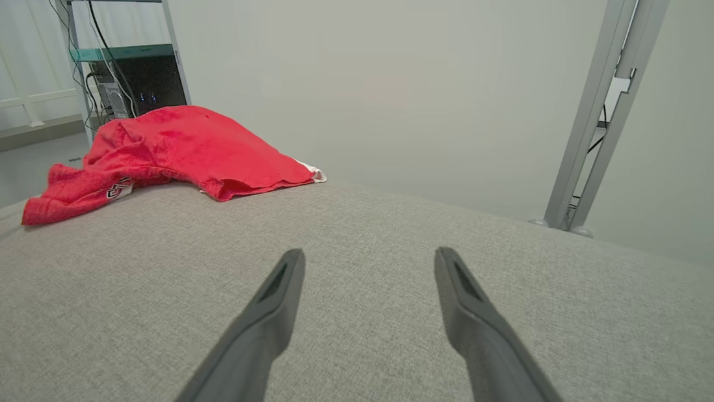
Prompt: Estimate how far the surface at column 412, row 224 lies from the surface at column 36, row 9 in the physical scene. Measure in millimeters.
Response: 2200mm.

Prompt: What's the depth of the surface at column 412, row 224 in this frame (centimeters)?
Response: 31cm.

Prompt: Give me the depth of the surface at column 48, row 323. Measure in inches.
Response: 8in.

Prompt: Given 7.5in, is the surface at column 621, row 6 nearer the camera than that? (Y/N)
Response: N.

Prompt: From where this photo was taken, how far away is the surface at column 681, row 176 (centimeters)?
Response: 45cm.

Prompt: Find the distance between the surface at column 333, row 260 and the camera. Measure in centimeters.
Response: 25cm.

